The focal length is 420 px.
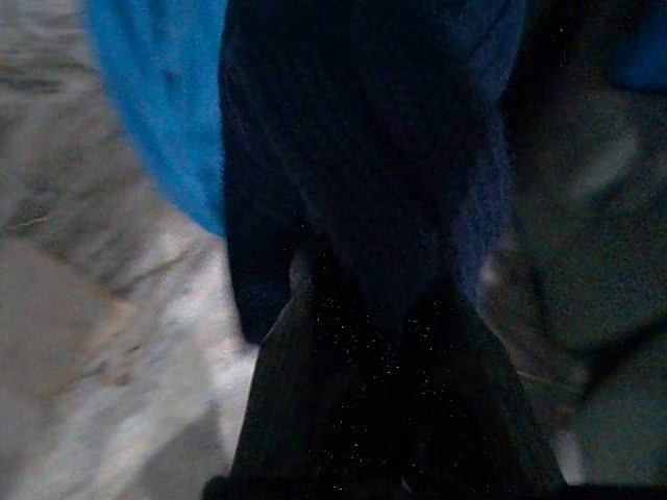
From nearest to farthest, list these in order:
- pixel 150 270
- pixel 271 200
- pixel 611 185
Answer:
pixel 271 200, pixel 611 185, pixel 150 270

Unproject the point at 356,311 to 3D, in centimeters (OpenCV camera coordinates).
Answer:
(0.3, 1.0, 6.3)

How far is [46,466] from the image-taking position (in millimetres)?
618

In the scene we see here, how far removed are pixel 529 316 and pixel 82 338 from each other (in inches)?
33.57

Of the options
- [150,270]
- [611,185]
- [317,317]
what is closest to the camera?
[317,317]

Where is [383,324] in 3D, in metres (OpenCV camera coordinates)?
(0.007, 0.012, 0.063)

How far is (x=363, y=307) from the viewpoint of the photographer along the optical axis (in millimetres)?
64

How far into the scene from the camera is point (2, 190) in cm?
88.8

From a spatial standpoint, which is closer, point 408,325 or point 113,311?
point 408,325

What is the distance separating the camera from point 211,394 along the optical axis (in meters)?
0.698

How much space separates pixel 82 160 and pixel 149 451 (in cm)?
66.7

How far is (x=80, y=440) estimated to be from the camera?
0.642 meters

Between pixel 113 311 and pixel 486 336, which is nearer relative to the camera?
pixel 486 336

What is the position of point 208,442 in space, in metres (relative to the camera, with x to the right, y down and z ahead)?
(-0.194, 0.305, 0.655)

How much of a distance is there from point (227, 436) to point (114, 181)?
61.1 centimetres

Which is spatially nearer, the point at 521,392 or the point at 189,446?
the point at 521,392

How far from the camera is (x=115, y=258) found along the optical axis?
2.728ft

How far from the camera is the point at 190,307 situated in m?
0.786

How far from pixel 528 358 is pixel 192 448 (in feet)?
2.051

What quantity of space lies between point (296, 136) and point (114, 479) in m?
0.733

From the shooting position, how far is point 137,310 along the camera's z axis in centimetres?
77.6

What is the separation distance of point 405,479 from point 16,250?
0.991 metres

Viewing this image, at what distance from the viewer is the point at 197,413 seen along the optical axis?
2.226 feet
